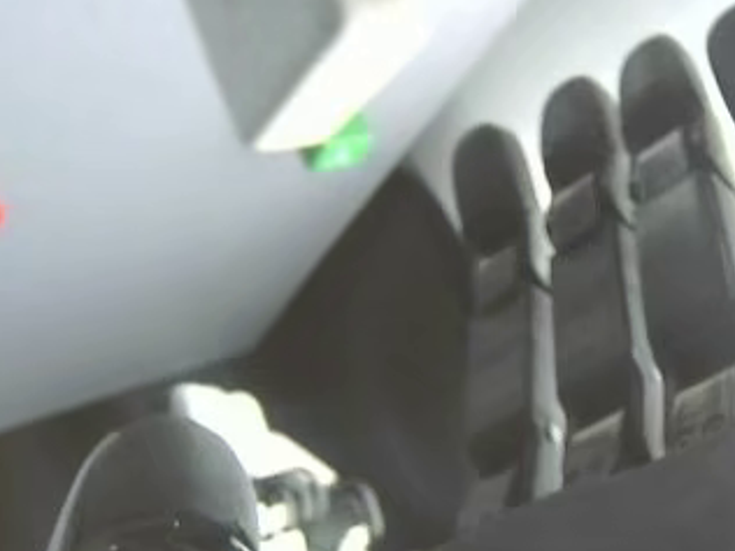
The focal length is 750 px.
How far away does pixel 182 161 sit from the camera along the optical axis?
413mm

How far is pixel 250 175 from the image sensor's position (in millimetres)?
457

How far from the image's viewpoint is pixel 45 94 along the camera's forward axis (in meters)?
0.327

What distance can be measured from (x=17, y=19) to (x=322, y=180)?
0.764 ft

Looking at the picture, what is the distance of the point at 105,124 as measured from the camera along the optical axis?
36.1 centimetres

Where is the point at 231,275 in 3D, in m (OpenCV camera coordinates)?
(-0.093, 0.001, 0.581)

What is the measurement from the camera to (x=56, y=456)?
0.655 metres

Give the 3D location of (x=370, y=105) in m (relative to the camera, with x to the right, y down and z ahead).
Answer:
(0.004, -0.094, 0.443)

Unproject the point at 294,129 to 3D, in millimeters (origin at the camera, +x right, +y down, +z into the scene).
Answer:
(-18, -39, 218)

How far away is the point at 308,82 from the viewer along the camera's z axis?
196 mm

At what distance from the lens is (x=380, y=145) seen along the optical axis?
49.4 centimetres

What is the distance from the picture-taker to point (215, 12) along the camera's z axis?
217 millimetres

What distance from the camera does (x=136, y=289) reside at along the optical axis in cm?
52.9
